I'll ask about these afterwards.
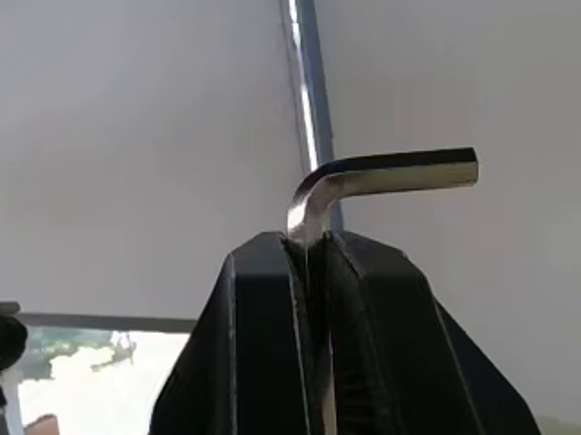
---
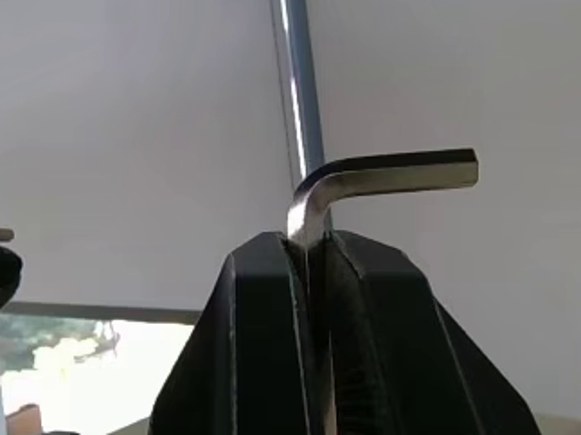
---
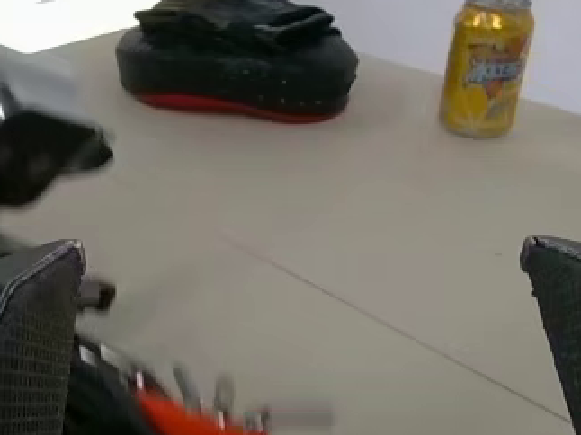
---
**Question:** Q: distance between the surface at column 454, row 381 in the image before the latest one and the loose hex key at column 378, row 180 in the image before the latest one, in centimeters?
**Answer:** Taking depth into account, the surface at column 454, row 381 in the image before the latest one and the loose hex key at column 378, row 180 in the image before the latest one are 3.8 cm apart.

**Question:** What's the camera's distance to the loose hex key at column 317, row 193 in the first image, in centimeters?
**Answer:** The distance from the camera to the loose hex key at column 317, row 193 in the first image is 9.8 cm.

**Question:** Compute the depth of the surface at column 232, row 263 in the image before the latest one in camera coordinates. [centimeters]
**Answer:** The camera sees the surface at column 232, row 263 in the image before the latest one at a depth of 8.0 cm.

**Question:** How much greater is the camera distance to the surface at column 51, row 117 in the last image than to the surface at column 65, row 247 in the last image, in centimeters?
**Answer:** Depth-wise, the surface at column 51, row 117 in the last image exceeds the surface at column 65, row 247 in the last image by 12.1 cm.

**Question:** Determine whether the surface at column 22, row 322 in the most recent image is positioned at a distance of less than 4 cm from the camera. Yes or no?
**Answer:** no

